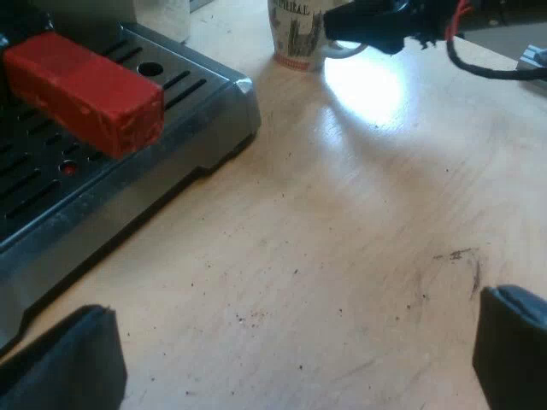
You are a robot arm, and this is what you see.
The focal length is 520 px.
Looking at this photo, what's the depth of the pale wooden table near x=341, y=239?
37.0cm.
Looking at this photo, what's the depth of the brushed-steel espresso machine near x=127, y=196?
32.3cm.
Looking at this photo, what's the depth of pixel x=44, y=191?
30.3cm.
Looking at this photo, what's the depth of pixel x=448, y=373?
30.8cm.
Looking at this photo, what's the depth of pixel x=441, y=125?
46.9cm.
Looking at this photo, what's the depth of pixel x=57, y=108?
15.2cm.
